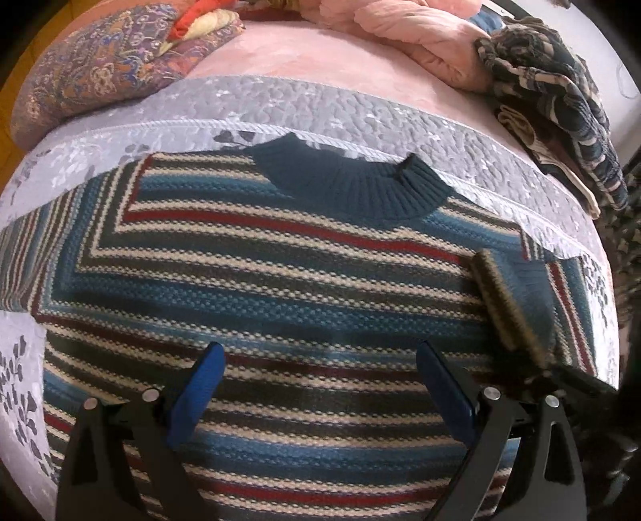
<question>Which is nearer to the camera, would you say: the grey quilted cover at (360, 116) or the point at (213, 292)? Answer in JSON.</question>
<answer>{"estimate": "point at (213, 292)"}</answer>
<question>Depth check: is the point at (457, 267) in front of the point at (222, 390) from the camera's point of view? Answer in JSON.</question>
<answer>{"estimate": false}</answer>
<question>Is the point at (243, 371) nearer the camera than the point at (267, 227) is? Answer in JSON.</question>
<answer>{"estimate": true}</answer>
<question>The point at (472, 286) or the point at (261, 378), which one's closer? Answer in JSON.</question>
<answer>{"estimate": "point at (261, 378)"}</answer>
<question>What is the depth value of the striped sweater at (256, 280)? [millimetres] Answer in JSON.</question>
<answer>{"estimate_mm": 161}</answer>
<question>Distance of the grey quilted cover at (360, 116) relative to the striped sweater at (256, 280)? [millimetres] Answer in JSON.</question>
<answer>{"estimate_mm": 249}</answer>
